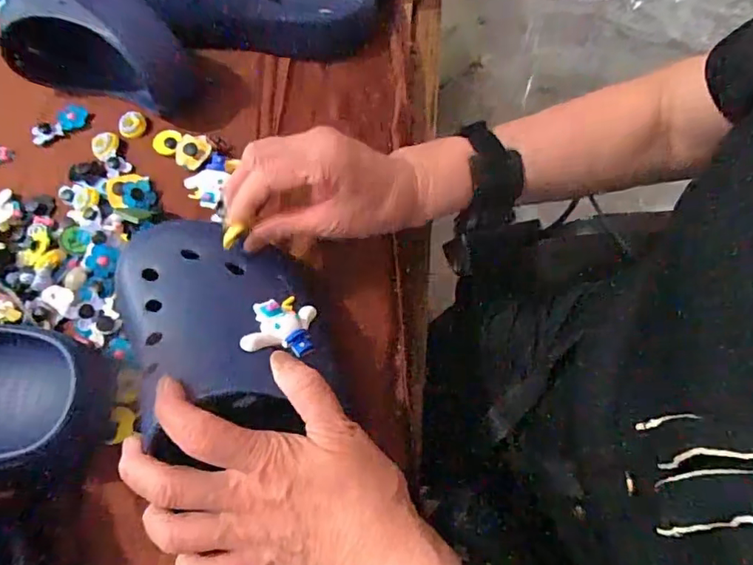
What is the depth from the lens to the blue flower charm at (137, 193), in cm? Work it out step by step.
Edge pixels: (121, 195), (157, 194)
Physical size across the view: about 2.9 cm
Size in the image = sqrt((157 - 121)^2 + (195 - 194)^2) = 36 px
Focal length: about 530 px
Depth = focal length * physical size / size in the image = 530 * 2.9 / 36 = 42.7 cm
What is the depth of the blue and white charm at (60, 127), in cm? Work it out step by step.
Edge pixels: (31, 141), (89, 112)
Physical size across the view: about 5.7 cm
Size in the image = sqrt((89 - 31)^2 + (141 - 112)^2) = 65 px
Depth = focal length * physical size / size in the image = 530 * 5.7 / 65 = 46.5 cm
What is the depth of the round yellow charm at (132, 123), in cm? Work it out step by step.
Edge pixels: (117, 125), (148, 125)
Physical size across the view: about 2.6 cm
Size in the image = 148 - 117 = 31 px
Depth = focal length * physical size / size in the image = 530 * 2.6 / 31 = 44.5 cm
